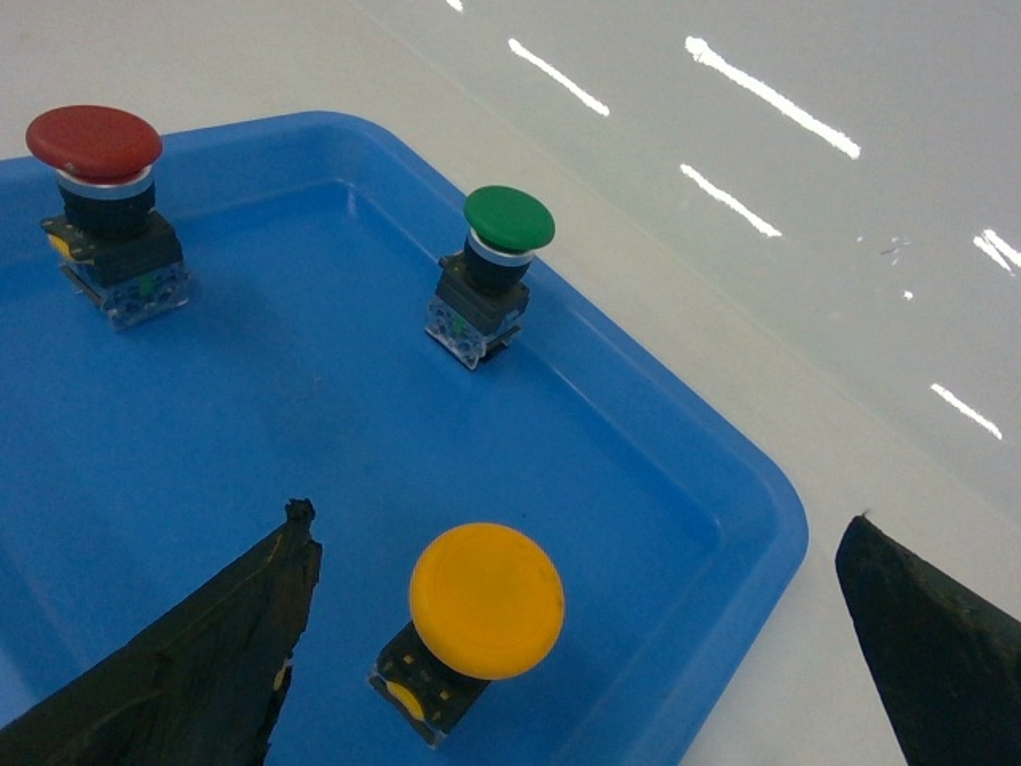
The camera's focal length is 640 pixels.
The actual distance between the yellow button at pixel (487, 591) and the green button at pixel (508, 219) is close to 15.6 cm.
The green button at pixel (508, 219) is approximately 3.7 cm in width.
The physical width of the yellow button at pixel (487, 591) comes out to 3.7 cm.
